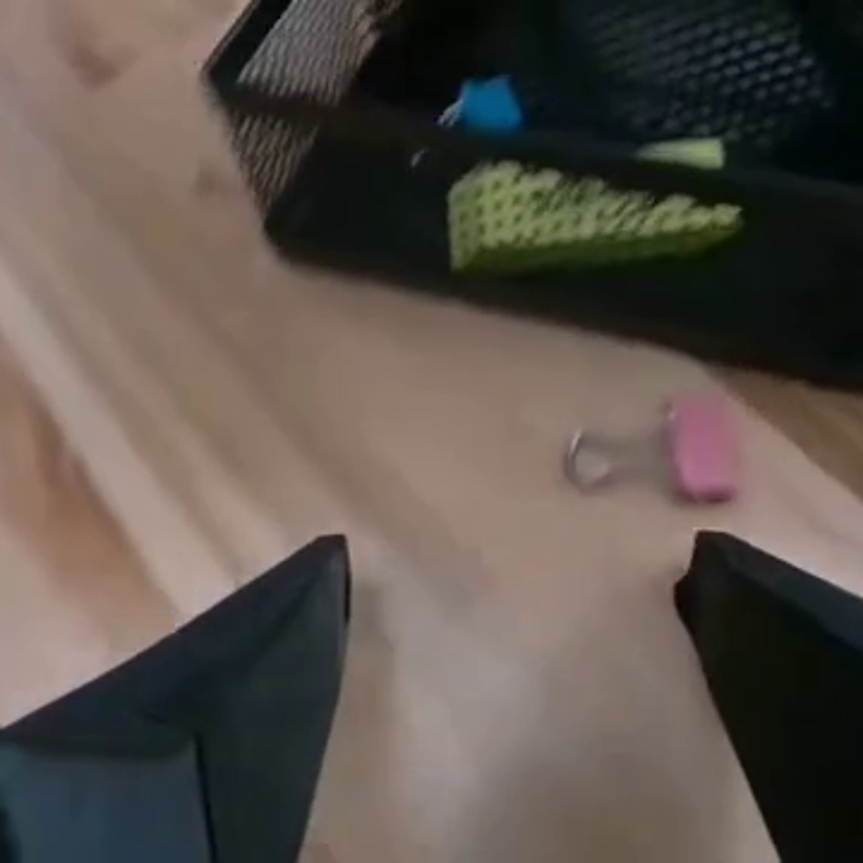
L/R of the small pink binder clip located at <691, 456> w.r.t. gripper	right
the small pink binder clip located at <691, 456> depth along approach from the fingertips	2cm
